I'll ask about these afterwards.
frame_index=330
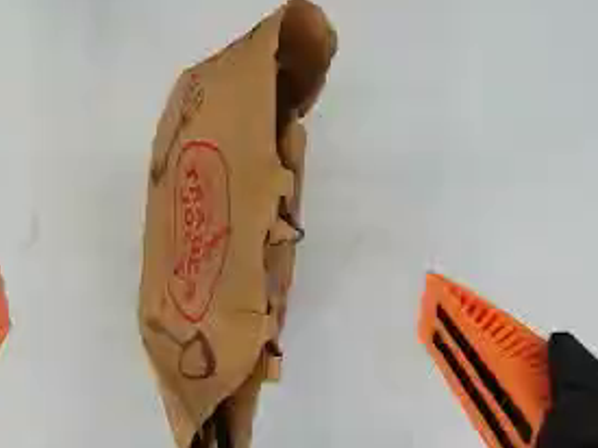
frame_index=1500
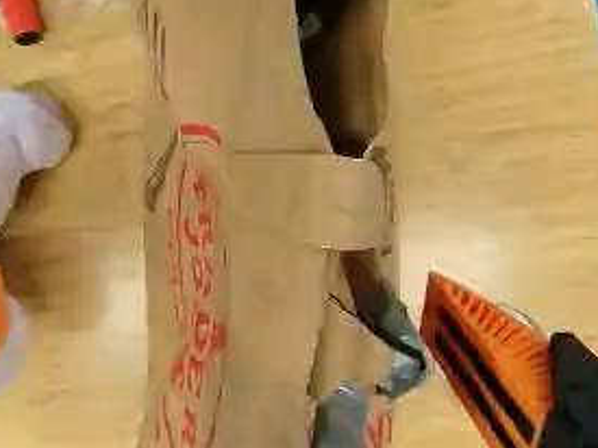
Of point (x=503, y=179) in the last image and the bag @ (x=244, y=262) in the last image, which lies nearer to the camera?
Looking at point (x=503, y=179) in the last image and the bag @ (x=244, y=262) in the last image, what sits nearer the lens is the bag @ (x=244, y=262) in the last image.
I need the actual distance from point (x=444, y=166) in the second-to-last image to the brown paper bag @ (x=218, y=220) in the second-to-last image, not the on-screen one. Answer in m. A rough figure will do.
In the real scene, point (x=444, y=166) in the second-to-last image and the brown paper bag @ (x=218, y=220) in the second-to-last image are separated by 0.39 meters, point to point.
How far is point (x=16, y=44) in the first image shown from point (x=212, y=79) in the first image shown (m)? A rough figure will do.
As the crow flies, point (x=16, y=44) in the first image shown to point (x=212, y=79) in the first image shown is 0.37 meters.
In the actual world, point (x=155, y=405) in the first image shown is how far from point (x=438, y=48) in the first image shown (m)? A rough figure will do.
Going straight from point (x=155, y=405) in the first image shown to point (x=438, y=48) in the first image shown covers 0.62 meters.
